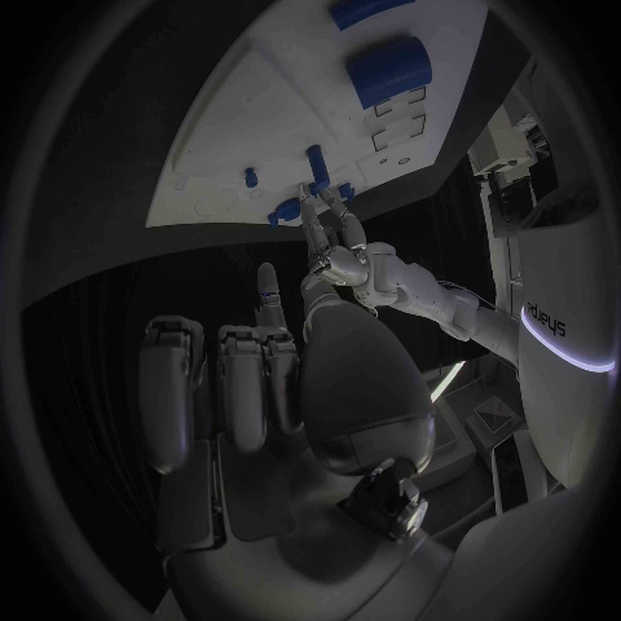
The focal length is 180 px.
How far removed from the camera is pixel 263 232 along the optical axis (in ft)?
1.429

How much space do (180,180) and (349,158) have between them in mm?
228

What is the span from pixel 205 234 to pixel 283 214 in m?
0.158

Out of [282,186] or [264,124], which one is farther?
[282,186]

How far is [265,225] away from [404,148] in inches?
12.61

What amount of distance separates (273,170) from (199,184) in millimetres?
88

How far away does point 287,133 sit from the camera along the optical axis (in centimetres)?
12.9

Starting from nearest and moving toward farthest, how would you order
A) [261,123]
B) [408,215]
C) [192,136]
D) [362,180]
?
[192,136] → [261,123] → [362,180] → [408,215]

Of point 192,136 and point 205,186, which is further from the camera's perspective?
point 205,186

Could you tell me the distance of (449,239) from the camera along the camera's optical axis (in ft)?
3.513

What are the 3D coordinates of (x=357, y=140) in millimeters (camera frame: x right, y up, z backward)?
(67, 177, -181)

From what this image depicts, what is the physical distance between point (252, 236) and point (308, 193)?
20.4 centimetres

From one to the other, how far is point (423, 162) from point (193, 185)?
1.365ft

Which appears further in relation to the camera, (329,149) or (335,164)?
(335,164)

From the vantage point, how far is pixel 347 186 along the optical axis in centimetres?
28.9

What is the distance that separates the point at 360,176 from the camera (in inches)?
10.97

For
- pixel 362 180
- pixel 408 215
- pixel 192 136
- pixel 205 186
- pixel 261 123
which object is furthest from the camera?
pixel 408 215

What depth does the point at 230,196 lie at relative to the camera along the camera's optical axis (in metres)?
0.211

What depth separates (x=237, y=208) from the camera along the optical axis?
0.834 feet

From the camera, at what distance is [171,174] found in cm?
12.0

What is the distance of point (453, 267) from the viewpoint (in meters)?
1.090

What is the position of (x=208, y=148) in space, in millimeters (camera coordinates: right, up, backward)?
(-80, 106, -106)

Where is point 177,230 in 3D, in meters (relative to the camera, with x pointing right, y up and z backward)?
(-0.208, 0.102, -0.225)
